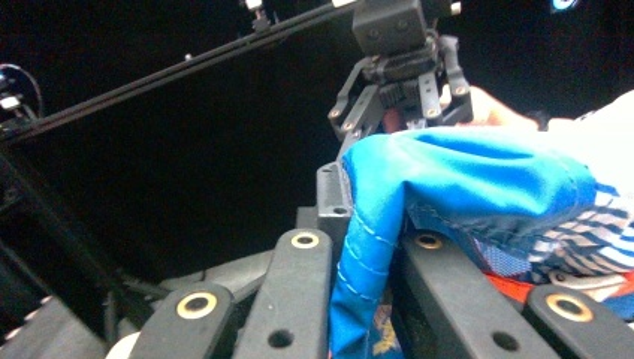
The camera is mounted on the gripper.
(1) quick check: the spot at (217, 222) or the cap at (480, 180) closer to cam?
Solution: the cap at (480, 180)
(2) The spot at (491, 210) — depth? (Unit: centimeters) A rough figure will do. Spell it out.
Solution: seven centimetres
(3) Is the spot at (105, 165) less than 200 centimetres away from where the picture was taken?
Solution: yes
